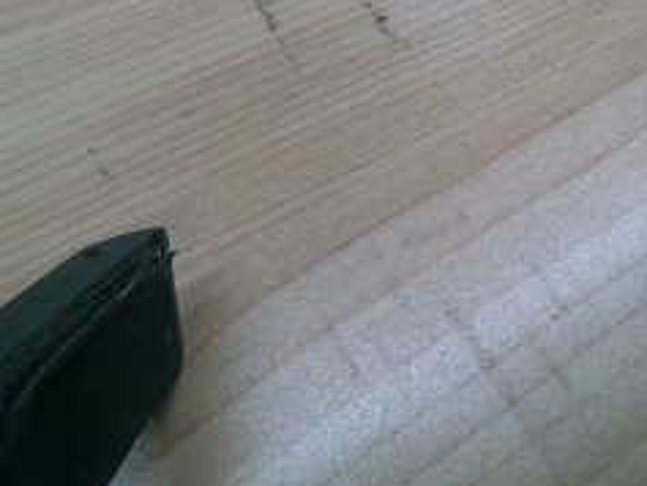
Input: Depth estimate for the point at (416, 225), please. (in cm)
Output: 10.6 cm
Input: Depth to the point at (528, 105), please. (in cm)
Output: 11.3 cm
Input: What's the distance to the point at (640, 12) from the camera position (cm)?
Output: 11.9 cm
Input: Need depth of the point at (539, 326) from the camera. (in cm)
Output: 9.6 cm
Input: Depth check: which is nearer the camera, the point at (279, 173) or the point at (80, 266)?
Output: the point at (80, 266)
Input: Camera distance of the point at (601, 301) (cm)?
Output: 9.6 cm
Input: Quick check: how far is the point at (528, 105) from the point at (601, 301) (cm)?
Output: 4.2 cm
